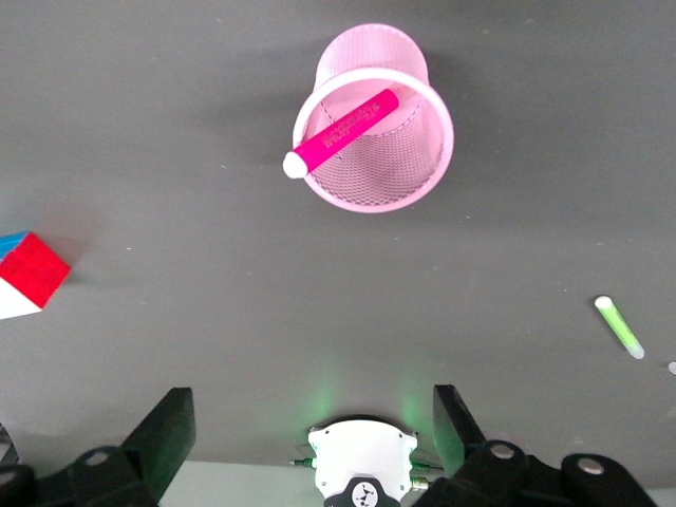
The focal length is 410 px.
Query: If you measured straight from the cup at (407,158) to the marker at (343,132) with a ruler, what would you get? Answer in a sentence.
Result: Measured point to point, the cup at (407,158) and the marker at (343,132) are 6.1 cm apart.
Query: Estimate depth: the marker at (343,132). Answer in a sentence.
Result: Seen from the camera, the marker at (343,132) lies at a depth of 23.8 cm.
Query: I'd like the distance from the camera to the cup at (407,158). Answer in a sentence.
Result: In camera coordinates, the cup at (407,158) has a depth of 27.9 cm.
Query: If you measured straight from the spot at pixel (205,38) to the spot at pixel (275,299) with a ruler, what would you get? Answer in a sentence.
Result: The distance of the spot at pixel (205,38) from the spot at pixel (275,299) is about 27.8 cm.
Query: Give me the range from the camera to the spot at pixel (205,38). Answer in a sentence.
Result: The spot at pixel (205,38) has a depth from the camera of 28.1 cm.
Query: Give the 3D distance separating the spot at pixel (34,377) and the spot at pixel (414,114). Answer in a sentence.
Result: A straight line from the spot at pixel (34,377) to the spot at pixel (414,114) would be 69.0 cm long.
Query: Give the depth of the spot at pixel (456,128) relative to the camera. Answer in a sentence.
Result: In camera coordinates, the spot at pixel (456,128) has a depth of 31.9 cm.
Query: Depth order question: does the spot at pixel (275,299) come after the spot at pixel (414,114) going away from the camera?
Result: Yes
